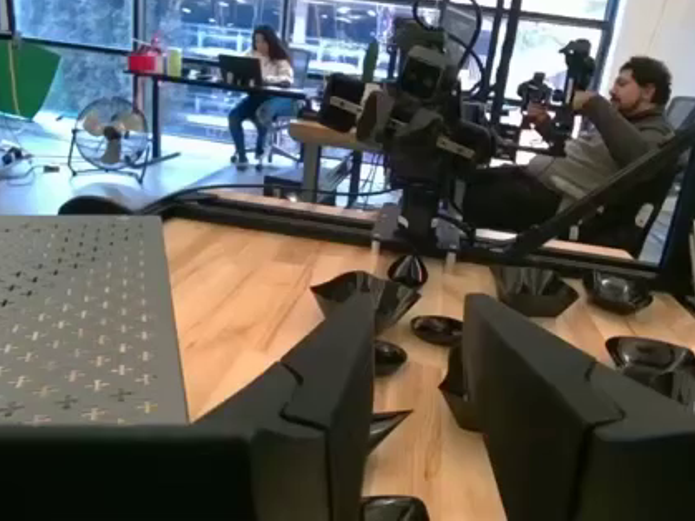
To be in line with the perforated stand located at [7, 319], the fingertips should slide 0.16 meters to the left.
The approach-axis offset between the TCP and the perforated stand located at [7, 319] is 0.10 meters.
